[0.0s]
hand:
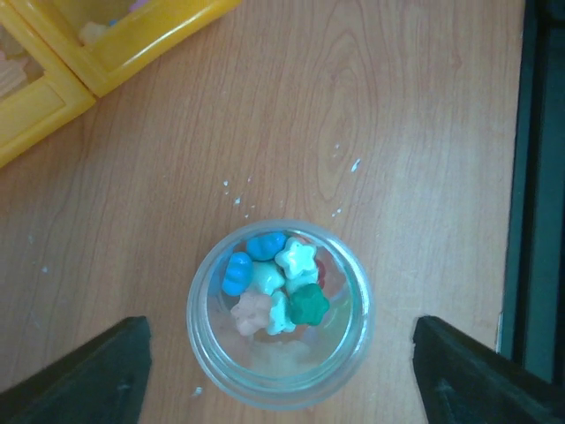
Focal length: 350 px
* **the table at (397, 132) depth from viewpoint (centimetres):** 25.5
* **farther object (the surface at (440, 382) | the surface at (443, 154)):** surface at (443, 154)
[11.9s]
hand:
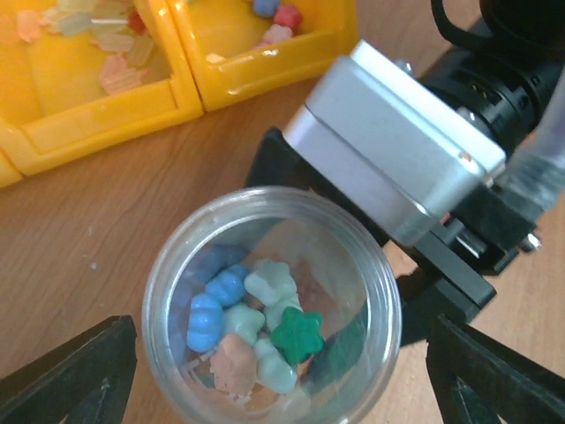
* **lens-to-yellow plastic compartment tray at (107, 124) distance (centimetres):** 21.7
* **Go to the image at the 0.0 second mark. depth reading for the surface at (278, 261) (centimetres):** 19.8
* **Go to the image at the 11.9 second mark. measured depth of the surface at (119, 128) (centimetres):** 22.0
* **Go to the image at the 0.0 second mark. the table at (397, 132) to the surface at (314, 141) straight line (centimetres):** 6.2
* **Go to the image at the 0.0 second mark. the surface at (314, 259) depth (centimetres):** 21.3
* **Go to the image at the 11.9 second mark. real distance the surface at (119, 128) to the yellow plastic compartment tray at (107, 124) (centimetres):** 0.7
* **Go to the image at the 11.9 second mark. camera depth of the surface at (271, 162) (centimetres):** 13.9
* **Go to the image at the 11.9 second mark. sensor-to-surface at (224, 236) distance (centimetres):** 10.3
